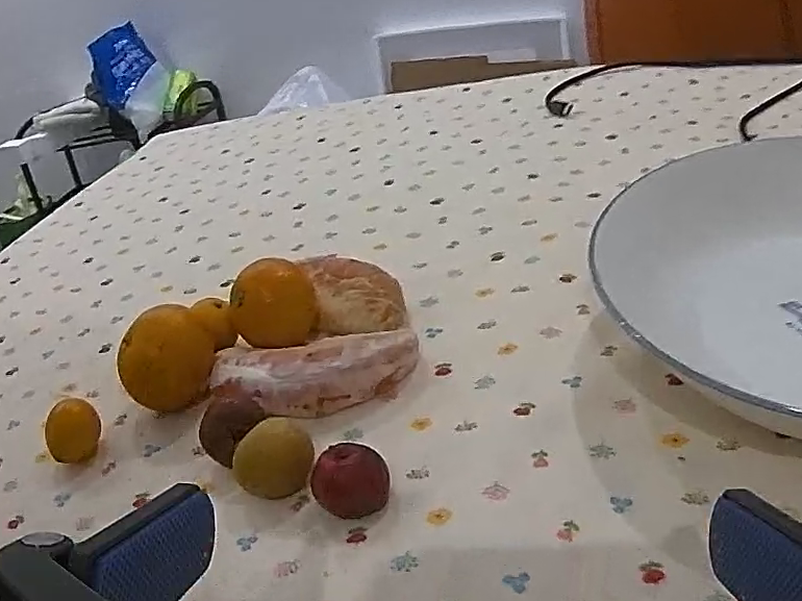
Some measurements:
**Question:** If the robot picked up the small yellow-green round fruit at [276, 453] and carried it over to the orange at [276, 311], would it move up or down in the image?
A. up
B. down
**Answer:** A. up

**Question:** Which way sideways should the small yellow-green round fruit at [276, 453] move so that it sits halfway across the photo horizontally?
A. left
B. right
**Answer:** B. right

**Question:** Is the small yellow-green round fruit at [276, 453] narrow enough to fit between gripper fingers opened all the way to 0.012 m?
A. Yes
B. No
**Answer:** B. No

